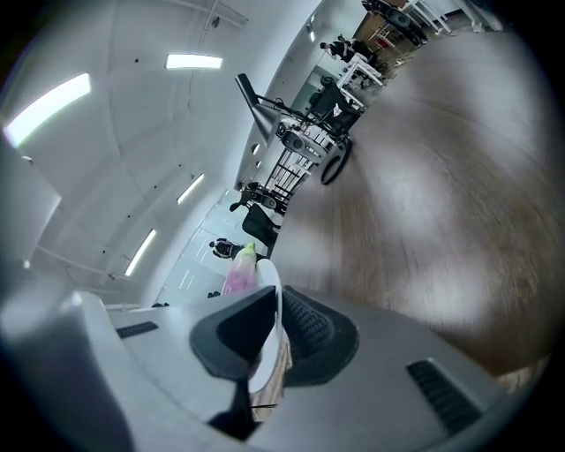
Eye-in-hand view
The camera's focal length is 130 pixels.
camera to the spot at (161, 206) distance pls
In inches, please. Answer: 126.9 in.
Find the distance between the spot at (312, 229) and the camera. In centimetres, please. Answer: 44.3 cm.
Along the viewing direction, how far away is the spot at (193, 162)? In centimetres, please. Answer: 382.5 cm.
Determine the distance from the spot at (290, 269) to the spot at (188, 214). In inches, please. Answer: 187.7 in.
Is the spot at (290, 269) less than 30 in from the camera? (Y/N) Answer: Y.
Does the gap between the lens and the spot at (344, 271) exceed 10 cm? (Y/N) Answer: Y.
